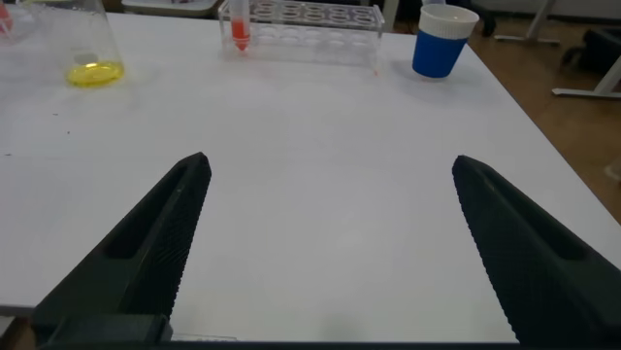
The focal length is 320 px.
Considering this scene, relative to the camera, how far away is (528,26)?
301.4 centimetres

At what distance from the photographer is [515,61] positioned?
7.838ft

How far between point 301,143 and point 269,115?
68mm

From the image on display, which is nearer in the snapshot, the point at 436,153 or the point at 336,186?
the point at 336,186

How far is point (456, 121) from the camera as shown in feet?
1.356

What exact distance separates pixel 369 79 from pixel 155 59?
333 mm

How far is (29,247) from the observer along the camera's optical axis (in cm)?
24.7

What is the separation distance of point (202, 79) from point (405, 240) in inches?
14.06

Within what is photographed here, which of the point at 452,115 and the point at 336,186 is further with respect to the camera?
the point at 452,115

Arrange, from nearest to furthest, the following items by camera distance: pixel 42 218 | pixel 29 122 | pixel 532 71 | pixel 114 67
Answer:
pixel 42 218 → pixel 29 122 → pixel 114 67 → pixel 532 71

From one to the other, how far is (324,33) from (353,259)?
18.40 inches

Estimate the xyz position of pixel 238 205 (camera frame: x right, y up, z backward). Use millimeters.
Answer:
(-64, -25, -290)

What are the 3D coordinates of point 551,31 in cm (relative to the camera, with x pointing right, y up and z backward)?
(230.9, 138.8, -295.3)

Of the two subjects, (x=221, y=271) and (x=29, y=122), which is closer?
(x=221, y=271)

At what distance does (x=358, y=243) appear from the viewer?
0.269 metres

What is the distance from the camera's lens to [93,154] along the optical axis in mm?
327

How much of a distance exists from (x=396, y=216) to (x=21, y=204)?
1.102ft

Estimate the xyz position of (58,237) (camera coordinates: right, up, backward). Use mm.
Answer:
(-203, -48, -254)

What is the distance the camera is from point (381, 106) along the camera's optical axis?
16.81 inches

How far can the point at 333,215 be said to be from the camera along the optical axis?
28.9 cm

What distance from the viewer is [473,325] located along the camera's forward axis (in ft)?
0.738

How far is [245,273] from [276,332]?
0.051 meters

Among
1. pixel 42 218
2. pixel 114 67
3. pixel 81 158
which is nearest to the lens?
pixel 42 218
